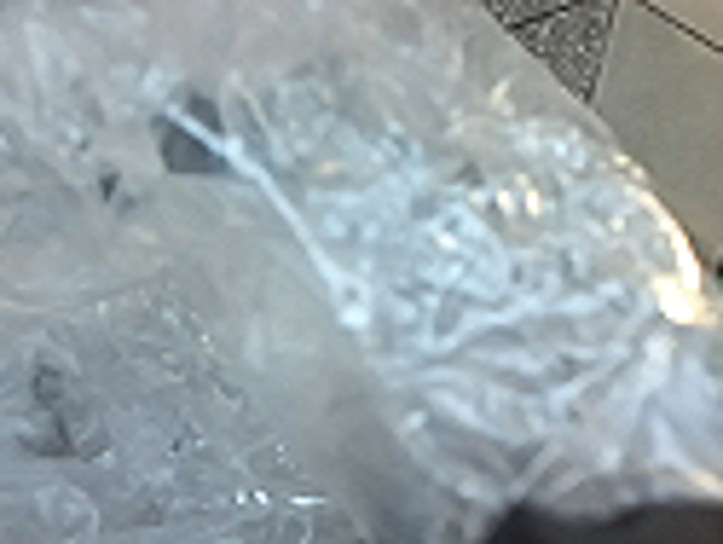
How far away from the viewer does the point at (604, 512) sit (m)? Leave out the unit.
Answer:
0.104
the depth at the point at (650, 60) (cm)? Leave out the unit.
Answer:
118.5
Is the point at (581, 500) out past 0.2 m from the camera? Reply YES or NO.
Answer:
NO
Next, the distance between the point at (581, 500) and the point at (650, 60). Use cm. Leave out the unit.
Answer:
133.3
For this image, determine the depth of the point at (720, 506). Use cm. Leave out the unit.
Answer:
9.6
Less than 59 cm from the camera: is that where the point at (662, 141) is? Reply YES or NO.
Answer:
NO
